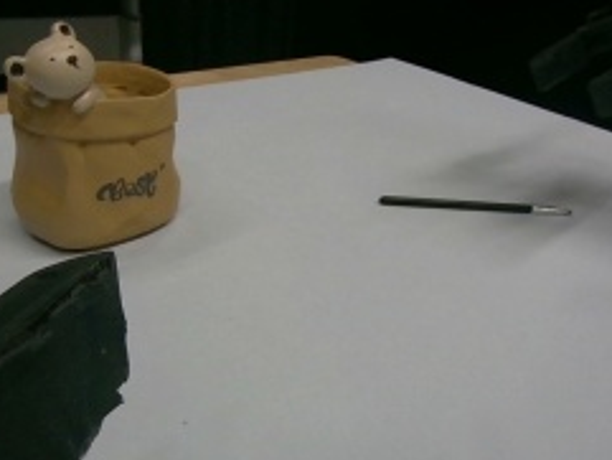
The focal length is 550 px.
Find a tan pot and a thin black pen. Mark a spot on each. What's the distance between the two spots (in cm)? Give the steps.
Tan pot: at (95, 153), depth ≈ 25.5 cm
Thin black pen: at (471, 207), depth ≈ 39.0 cm
Difference across the image ≈ 20.8 cm
Depth difference = 39.0 − 25.5 = 13.5 cm
Distance = √(difference across the image² + depth difference²) = √(20.8² + 13.5²) = 24.8 cm
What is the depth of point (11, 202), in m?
0.306
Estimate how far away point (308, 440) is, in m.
0.199
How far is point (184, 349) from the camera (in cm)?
22.9
